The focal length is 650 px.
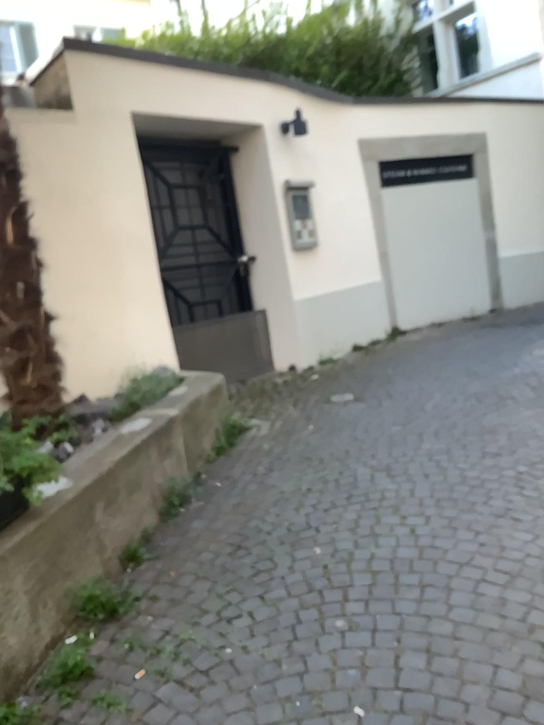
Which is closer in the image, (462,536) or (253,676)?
(253,676)

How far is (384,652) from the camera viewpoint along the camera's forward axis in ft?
6.15

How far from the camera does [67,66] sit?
4.16 meters

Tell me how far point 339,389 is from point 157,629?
9.78ft

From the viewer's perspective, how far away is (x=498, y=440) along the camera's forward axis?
11.3 ft

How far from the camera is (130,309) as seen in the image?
4412 mm

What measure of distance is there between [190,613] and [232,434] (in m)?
1.79

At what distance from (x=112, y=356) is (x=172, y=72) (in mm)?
2148

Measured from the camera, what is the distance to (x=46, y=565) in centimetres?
212

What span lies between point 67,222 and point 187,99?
1437mm

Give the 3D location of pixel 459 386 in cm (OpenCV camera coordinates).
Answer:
(132, 17, 455)

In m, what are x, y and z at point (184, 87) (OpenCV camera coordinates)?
(-0.65, -2.05, 4.80)

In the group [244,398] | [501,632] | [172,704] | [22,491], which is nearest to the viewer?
[172,704]

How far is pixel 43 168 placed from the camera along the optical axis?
3982 mm

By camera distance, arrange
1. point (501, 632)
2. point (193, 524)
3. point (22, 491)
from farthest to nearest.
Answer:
point (193, 524) → point (22, 491) → point (501, 632)

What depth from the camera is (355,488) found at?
3084 mm

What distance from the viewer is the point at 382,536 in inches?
101

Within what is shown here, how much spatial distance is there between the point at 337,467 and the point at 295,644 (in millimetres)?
1475

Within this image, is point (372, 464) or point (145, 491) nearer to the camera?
point (145, 491)

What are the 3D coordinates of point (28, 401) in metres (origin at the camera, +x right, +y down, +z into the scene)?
(-1.21, 0.19, 3.22)

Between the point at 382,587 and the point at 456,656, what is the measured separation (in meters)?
0.41

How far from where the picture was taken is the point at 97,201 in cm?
424

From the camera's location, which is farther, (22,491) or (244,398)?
(244,398)
